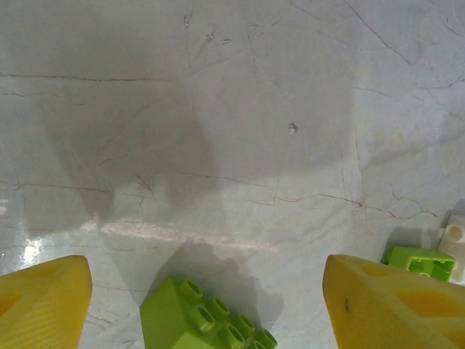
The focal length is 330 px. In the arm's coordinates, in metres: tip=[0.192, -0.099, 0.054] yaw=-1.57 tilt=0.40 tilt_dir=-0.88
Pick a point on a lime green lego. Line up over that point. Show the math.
Lime green lego: at (204, 319)
Where the gripper would land: (173, 218)
Offset right in the image ≈ 0.004 m
Offset up in the image ≈ -0.027 m
Image right, in the arm's axes = (cos(yaw), sin(yaw)) = (cos(-1.57), sin(-1.57)) = (0.001, -1.000)
Image up, in the arm's axes = (-sin(yaw), cos(yaw)) = (1.000, 0.001)
Move = offset right * image right + offset up * image up = 0.004 * (0.001, -1.000) + (-0.027) * (1.000, 0.001) = (-0.027, -0.004) m
New position = tip + move = (0.192, -0.099) + (-0.027, -0.004) = (0.165, -0.103) m
Length of the move = sqrt((-0.027)^2 + (-0.004)^2) = 0.027 m
Lined up already (within 0.02 m)? 0.027 >= 0.02, so no
